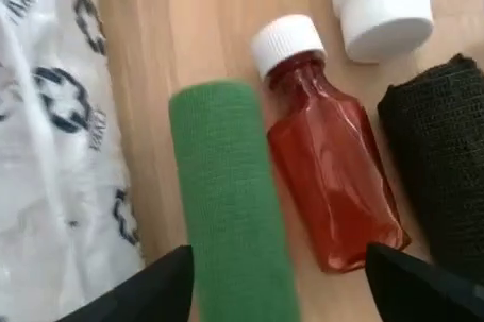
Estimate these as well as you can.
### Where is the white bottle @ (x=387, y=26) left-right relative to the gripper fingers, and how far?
Right by 5.0 centimeters.

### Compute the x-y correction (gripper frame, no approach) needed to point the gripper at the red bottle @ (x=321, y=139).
Right by 2.0 centimeters and up by 2.9 centimeters.

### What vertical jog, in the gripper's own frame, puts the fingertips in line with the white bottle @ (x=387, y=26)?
Up by 7.3 centimeters.

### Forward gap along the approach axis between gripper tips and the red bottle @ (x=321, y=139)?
~4.0 centimeters.

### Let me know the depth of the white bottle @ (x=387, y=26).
~14.4 centimeters.

